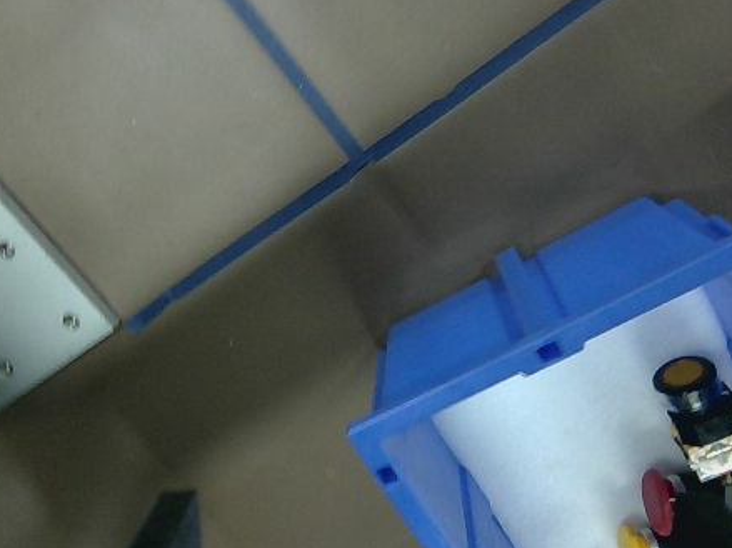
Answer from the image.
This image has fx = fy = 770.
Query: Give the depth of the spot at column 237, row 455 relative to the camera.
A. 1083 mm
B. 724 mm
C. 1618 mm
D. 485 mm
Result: D
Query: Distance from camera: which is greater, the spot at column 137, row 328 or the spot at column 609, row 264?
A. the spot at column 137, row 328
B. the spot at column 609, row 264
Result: A
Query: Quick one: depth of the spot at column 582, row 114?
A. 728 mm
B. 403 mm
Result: B
